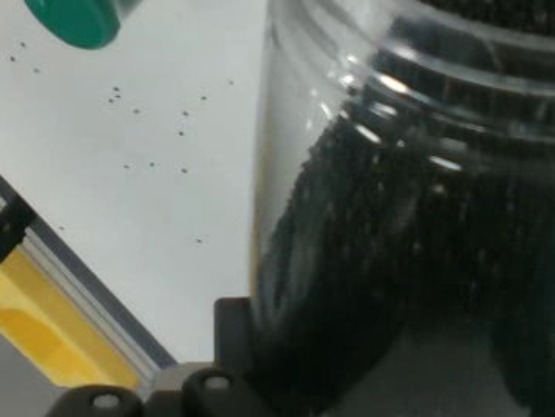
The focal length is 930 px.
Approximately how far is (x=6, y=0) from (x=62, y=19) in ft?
0.740

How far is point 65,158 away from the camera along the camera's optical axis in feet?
1.923

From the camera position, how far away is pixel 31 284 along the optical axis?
0.884m

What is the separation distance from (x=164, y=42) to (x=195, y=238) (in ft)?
0.547

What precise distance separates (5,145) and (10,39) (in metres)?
0.122

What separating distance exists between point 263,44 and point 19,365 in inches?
52.37

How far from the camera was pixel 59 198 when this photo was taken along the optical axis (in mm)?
636

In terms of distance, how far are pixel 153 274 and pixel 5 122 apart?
0.481 feet

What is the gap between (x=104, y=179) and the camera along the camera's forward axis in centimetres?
58.1

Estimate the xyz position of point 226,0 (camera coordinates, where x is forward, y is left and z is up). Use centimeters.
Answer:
(39.9, 2.2, 9.0)

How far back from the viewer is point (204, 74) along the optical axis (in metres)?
0.446

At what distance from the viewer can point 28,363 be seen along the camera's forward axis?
62.74 inches

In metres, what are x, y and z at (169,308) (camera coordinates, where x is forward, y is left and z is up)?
(0.681, 0.079, -0.073)

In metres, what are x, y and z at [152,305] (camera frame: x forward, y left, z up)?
(0.692, 0.093, -0.072)

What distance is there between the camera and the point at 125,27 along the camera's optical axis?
45.0 cm

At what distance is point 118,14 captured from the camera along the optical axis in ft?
0.908

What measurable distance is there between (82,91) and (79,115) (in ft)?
0.077

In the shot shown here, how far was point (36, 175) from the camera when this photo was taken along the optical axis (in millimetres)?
627
